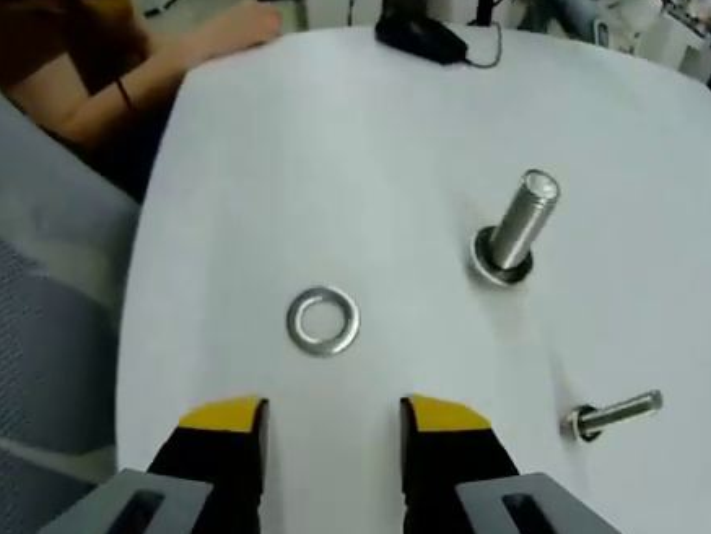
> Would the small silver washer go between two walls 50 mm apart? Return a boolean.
True
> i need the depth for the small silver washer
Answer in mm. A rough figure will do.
159
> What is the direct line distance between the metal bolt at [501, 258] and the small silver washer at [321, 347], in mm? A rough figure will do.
99
